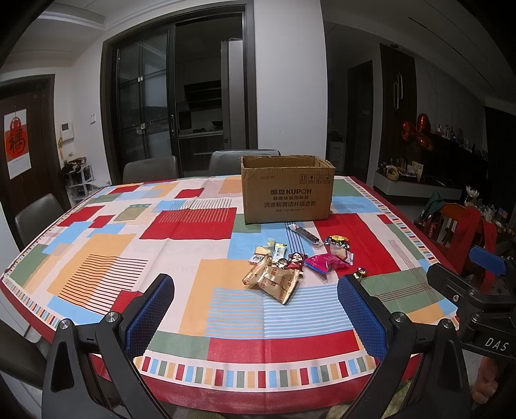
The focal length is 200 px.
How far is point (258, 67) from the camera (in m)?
1.258
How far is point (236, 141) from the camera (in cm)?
175.1
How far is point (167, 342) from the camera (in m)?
0.230
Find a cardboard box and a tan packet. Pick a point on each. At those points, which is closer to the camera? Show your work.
Cardboard box: at (282, 188), depth ≈ 47.6 cm
Tan packet: at (251, 278), depth ≈ 32.3 cm
Compare the depths: 32.3 < 47.6
Closer to the camera: tan packet
